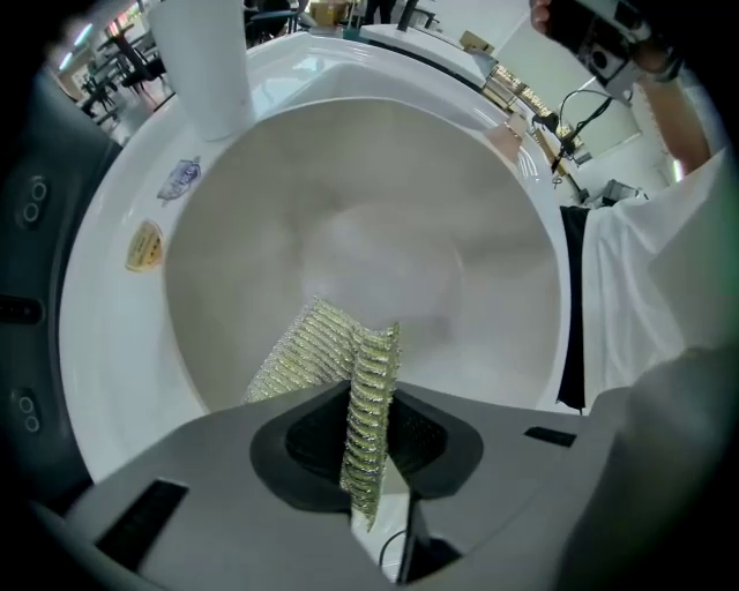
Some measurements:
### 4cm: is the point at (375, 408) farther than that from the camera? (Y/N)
Y

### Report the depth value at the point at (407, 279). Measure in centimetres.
19.3cm

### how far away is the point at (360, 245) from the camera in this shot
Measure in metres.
0.186m

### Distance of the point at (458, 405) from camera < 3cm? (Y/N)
N

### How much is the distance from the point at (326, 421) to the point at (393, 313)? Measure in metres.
0.134m

